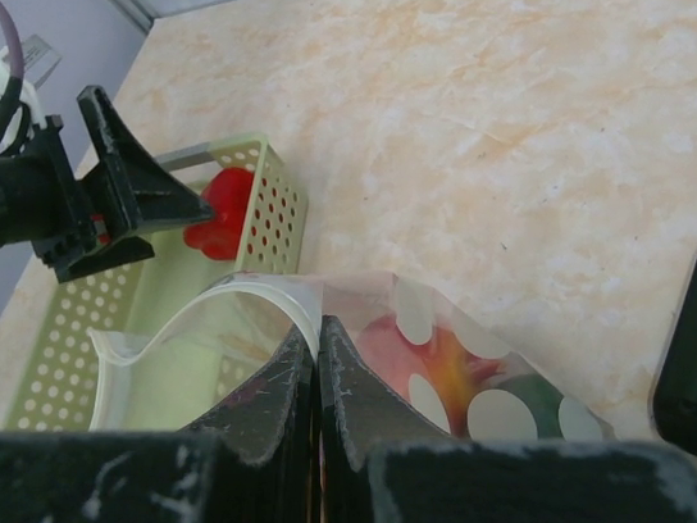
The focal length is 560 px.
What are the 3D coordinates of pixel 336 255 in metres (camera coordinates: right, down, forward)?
(-0.011, -0.005, 0.460)

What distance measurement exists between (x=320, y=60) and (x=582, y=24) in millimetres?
258

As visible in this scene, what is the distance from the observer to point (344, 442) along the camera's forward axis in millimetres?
71

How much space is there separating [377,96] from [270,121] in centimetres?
12.3

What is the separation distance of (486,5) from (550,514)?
0.550 meters

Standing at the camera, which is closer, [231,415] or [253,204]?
[231,415]

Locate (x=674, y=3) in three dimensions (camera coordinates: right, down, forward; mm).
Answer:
(247, -196, 418)

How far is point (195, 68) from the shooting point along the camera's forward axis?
0.696m

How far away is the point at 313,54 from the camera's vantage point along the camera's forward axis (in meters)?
0.595

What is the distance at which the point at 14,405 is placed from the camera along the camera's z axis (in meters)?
0.444

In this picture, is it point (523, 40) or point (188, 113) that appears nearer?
point (523, 40)

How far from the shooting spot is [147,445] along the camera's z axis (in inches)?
1.30

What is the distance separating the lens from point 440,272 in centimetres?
40.9

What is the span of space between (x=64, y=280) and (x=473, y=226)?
1.035 feet

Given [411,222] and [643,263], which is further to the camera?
[411,222]

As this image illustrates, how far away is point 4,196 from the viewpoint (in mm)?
325

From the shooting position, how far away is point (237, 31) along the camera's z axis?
687 millimetres

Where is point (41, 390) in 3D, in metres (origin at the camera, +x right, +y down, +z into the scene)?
(-0.260, 0.109, 0.460)

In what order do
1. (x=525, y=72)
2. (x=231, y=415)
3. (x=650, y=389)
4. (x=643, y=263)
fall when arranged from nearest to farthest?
(x=231, y=415) → (x=650, y=389) → (x=643, y=263) → (x=525, y=72)

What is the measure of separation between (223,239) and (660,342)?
0.317 metres

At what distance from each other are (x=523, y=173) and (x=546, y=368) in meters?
0.148

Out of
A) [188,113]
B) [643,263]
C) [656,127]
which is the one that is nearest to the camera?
[643,263]

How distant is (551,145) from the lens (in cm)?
41.3
